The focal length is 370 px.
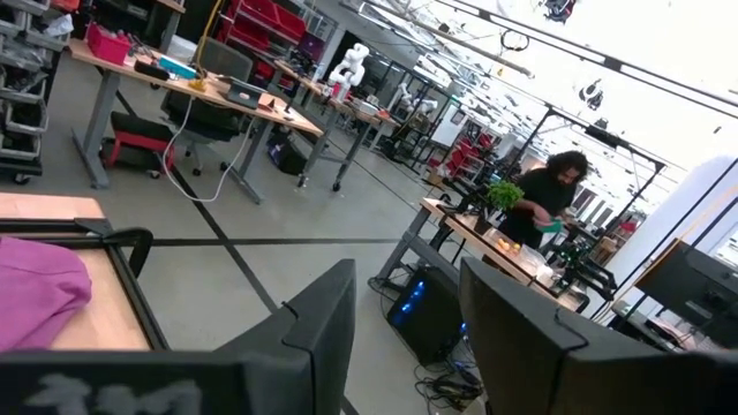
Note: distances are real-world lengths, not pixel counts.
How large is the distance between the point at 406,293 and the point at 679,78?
324.4cm

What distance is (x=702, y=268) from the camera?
81.62 inches

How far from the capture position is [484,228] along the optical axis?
273.8cm

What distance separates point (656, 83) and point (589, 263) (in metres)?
2.194

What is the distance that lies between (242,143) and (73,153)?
155.8 cm

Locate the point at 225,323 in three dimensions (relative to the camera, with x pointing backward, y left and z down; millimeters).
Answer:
(-1890, 738, 582)

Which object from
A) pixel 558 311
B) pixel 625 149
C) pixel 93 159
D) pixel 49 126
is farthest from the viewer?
pixel 625 149

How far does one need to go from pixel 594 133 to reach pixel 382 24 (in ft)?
11.039

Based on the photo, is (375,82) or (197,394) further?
(375,82)

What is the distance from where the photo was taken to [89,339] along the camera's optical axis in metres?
0.583

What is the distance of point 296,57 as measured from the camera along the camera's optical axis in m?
4.638

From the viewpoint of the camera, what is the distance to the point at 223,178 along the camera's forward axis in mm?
3250

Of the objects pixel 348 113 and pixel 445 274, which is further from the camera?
pixel 348 113

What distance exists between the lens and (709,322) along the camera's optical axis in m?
2.039

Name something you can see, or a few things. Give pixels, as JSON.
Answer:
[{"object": "person", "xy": [548, 195]}]

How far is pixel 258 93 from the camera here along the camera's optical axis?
2653 mm

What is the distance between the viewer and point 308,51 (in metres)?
4.939

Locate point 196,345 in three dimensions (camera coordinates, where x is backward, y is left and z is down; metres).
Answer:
(-1.688, 0.792, 0.621)
